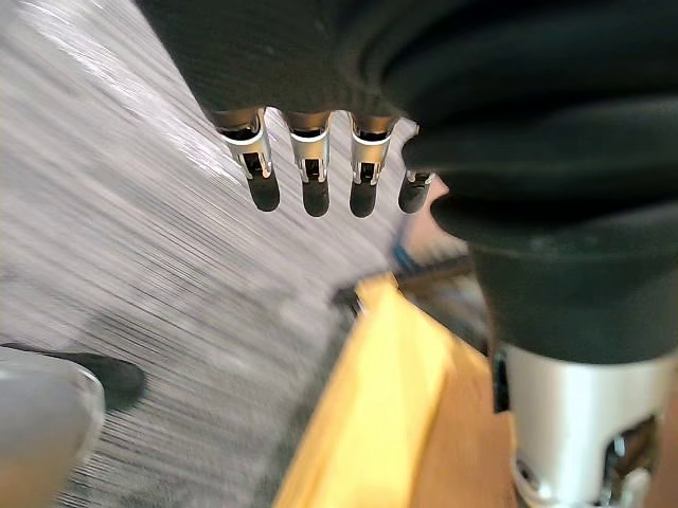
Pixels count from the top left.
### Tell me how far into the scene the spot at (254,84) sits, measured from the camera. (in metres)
0.081

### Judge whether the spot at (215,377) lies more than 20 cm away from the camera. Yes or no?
yes

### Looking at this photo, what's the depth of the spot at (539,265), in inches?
2.1

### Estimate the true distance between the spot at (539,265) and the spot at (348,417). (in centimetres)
38.6

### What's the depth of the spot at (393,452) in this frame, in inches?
15.8

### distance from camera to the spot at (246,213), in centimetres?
56.3

